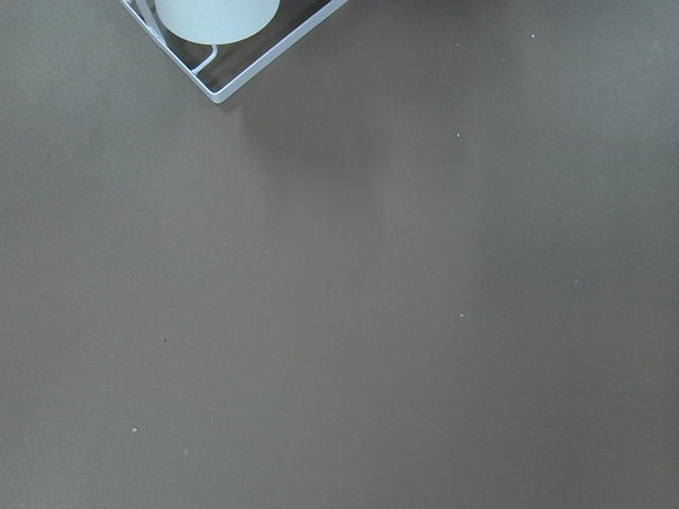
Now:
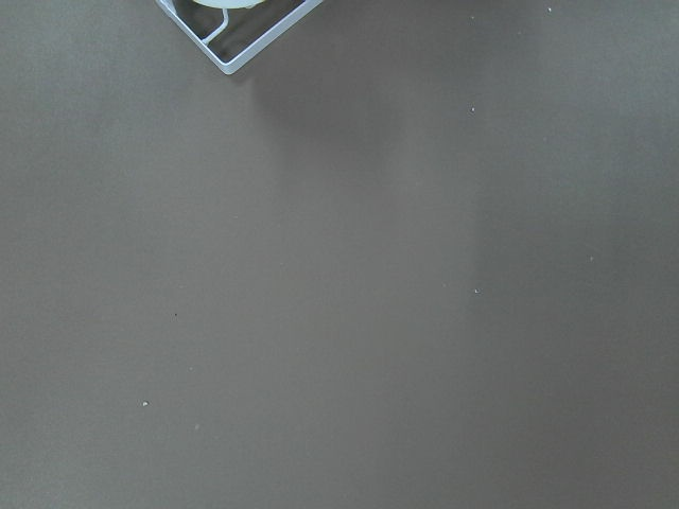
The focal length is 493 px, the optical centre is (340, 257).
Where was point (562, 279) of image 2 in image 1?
[547, 302]
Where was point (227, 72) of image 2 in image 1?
[216, 101]
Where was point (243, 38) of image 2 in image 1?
[232, 68]
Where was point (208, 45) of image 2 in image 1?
[197, 74]
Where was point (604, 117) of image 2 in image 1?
[587, 141]
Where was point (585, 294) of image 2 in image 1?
[569, 316]
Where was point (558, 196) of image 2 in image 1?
[542, 220]
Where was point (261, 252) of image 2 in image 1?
[249, 278]
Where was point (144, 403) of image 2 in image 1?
[134, 429]
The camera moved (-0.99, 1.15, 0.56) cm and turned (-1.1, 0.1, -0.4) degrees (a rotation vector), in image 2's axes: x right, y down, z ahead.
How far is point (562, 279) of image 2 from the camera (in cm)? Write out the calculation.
Match in image 1: (547, 302)
Lens distortion: small
With the camera's turn undone = (547, 302) rotated by (1.1, -0.1, 0.4) degrees = (545, 294)
Shift in x = 545 − 562 = -17 px
Pixels from centre = 545 − 340 = 205 px
Depth = (focal length × move right − pixels from centre × move ahead) ÷ shift = (493 × (-0.99) − 205 × 0.56) ÷ (-17) = (-488.07 − 114.8) ÷ (-17) = -602.87 ÷ (-17) = 35.5 cm
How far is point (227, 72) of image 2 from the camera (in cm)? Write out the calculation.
Match in image 1: (216, 101)
Lens distortion: small
With the camera's turn undone = (216, 101) rotated by (1.1, -0.1, 0.4) degrees = (215, 90)
Shift in y = 90 − 72 = 18 px
Pixels from centre = 90 − 257 = -167 px
Depth = (focal length × move down − pixels from centre × move ahead) ÷ shift = (493 × 1.15 − (-167) × 0.56) ÷ 18 = (566.95 − (-93.52)) ÷ 18 = 660.47 ÷ 18 = 36.7 cm
